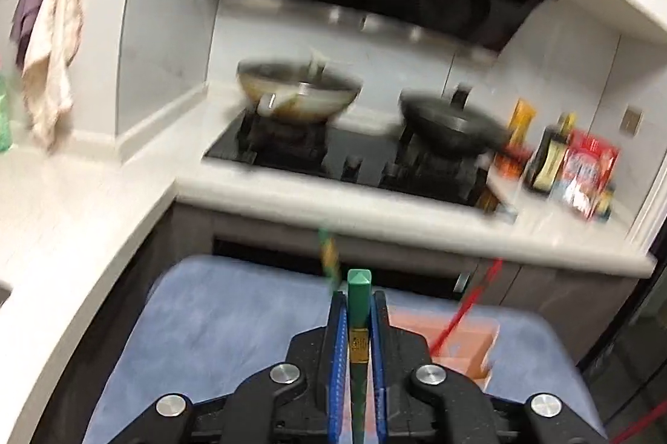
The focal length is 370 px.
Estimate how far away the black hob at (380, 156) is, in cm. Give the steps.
Physical size ≈ 70.4 cm
Edge pixels: (228, 128), (487, 176)
Size in pixels = √((487 − 228)² + (176 − 128)²) = 263 px
Distance = focal length × physical size / size in pixels = 370 × 70.4 / 263 = 99.0 cm
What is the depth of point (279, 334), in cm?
48.3
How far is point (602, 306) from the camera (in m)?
0.946
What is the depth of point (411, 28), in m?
1.032
